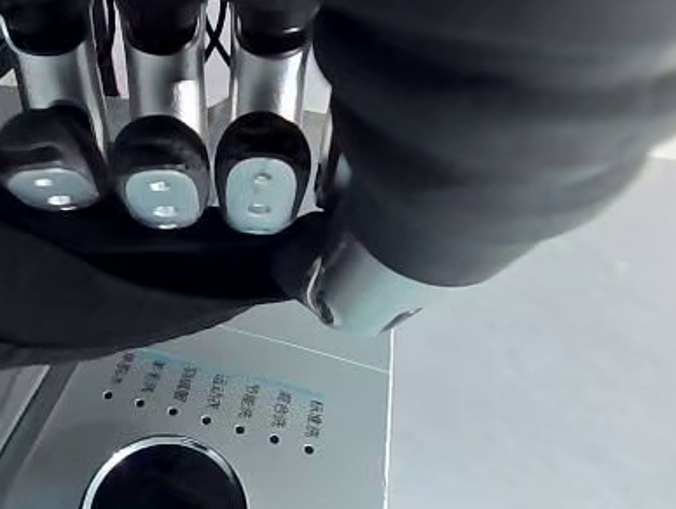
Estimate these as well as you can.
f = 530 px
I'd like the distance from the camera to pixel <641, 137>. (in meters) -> The camera is 0.065 m from pixel <641, 137>.
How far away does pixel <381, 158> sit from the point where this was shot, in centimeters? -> Close to 6.6 cm.
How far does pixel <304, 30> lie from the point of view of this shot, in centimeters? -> Somewhere near 9.3 cm.
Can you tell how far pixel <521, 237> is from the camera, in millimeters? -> Pixel <521, 237> sits about 73 mm away.
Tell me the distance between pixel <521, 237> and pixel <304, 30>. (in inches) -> 2.0 in or so.
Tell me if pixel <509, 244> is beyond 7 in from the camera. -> No.
